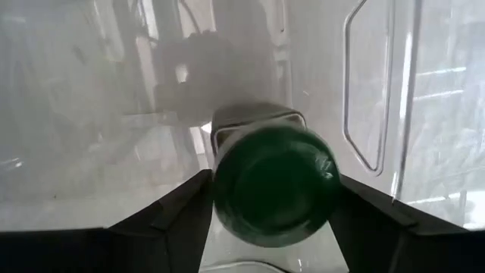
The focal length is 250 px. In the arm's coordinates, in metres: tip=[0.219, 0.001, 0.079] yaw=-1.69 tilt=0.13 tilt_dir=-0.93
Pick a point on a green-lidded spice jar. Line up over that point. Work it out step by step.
Green-lidded spice jar: pixel (274, 184)
Spot straight below the gripper: (268, 179)
Error right in the picture ≈ -0.003 m
Error up in the picture ≈ 0.010 m, ignoring height (the point only appears below the landing spot because of the viewpoint)
Picture right, in the arm's axes = (cos(yaw), sin(yaw)) = (cos(-1.69), sin(-1.69)) = (-0.119, -0.993)
Picture up, in the arm's axes = (-sin(yaw), cos(yaw)) = (0.993, -0.119)
Move = error right × picture right + error up × picture up = -0.003 × (-0.119, -0.993) + 0.010 × (0.993, -0.119) = (0.010, 0.002) m
New position = tip + move = (0.219, 0.001) + (0.010, 0.002) = (0.229, 0.003) m
Distance to move = √(0.010² + 0.002²) = 0.010 m
Lined up already (within 0.02 m)? 0.010 < 0.02, so yes
